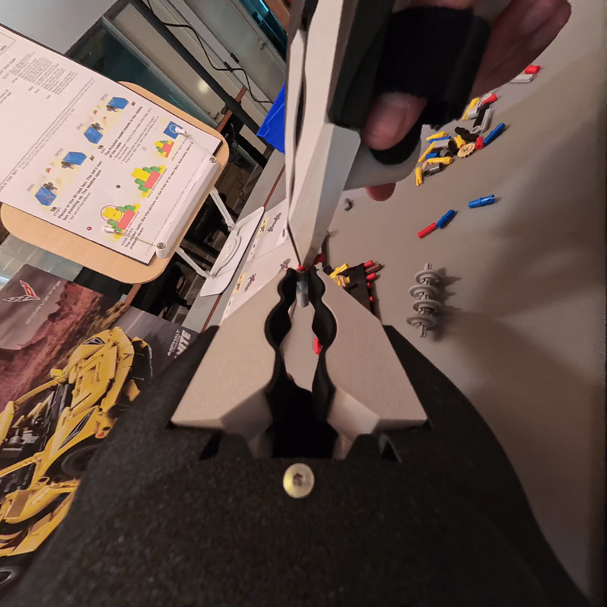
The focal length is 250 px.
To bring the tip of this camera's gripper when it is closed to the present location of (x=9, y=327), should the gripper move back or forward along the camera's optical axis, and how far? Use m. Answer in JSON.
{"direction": "forward", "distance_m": 0.173}

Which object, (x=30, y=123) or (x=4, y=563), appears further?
(x=30, y=123)

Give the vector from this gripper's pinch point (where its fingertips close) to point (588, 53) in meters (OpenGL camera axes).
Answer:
(0.200, 0.161, -0.026)

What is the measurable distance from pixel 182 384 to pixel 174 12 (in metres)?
5.808

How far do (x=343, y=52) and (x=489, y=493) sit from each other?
0.385ft

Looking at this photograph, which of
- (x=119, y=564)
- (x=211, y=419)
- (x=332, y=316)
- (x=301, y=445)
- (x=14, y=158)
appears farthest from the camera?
(x=14, y=158)

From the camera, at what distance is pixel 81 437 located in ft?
1.109

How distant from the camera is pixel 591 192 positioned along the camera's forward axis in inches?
5.48

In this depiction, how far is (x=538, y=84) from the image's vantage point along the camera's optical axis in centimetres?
19.7

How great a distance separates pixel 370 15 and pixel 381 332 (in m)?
0.093

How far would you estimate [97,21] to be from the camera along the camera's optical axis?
120.22 inches

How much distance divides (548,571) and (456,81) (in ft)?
0.413

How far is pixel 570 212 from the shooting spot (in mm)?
142

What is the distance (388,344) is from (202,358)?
0.205 feet

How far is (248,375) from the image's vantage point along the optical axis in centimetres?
7.6

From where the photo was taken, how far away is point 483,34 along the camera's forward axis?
0.257 feet

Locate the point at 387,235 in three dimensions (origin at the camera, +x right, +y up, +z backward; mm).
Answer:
(80, 65, -243)

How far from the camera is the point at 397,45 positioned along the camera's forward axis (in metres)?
0.082

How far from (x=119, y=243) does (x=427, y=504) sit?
1.676ft

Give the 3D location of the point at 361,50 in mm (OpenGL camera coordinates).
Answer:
(17, 74, -75)

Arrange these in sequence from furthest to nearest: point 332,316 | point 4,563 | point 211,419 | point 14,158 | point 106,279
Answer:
point 106,279
point 14,158
point 4,563
point 332,316
point 211,419

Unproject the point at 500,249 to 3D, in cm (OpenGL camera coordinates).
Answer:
(12.4, 3.4, -16.1)

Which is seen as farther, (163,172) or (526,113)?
(163,172)

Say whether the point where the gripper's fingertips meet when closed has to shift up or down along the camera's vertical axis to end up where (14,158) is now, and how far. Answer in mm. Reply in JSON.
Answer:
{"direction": "up", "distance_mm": 211}

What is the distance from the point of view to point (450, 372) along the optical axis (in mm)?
149

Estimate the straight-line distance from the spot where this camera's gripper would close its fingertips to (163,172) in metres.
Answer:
0.453

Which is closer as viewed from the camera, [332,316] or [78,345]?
[332,316]
